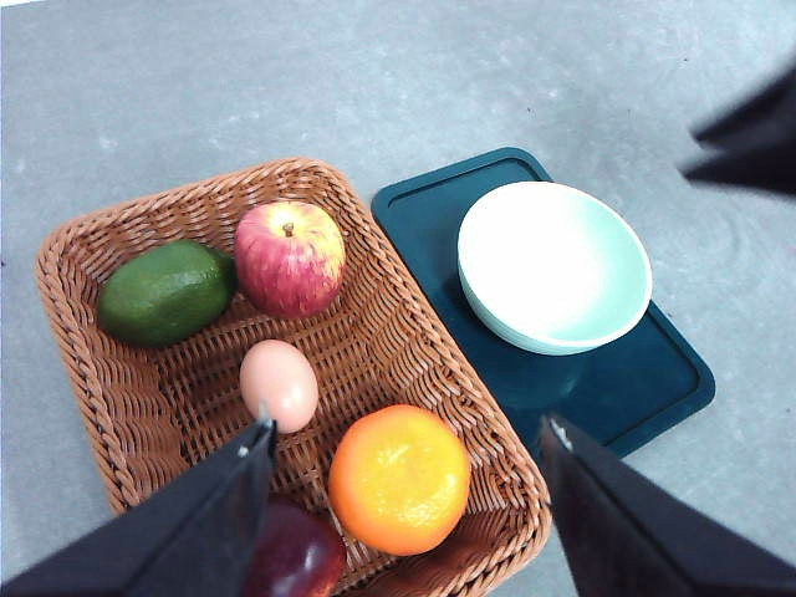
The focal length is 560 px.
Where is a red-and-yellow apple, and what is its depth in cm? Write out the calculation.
Location: (289, 258)
Edges: (290, 200), (290, 317)
Size in pixels = 317 - 200 = 117 px
Physical size ≈ 7.6 cm
Depth = focal length × physical size / size in pixels = 560 × 7.6 / 117 = 36.4 cm
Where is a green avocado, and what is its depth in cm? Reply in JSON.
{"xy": [166, 292], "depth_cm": 33.6}
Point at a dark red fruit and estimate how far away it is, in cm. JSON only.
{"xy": [296, 552], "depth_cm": 26.8}
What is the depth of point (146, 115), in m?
0.488
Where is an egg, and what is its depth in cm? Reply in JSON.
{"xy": [280, 384], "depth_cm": 32.7}
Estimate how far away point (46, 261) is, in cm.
33.2
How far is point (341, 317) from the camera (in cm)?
40.1
